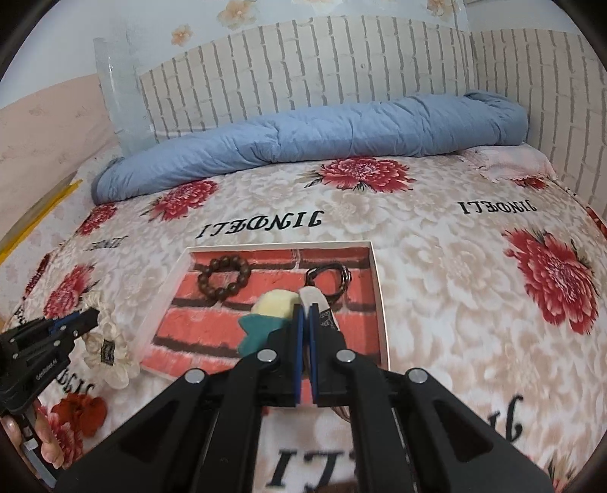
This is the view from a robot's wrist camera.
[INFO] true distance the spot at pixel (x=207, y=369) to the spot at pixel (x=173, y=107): 131cm.
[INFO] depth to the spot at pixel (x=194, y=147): 76cm.
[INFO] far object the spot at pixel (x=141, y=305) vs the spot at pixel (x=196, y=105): The spot at pixel (x=196, y=105).
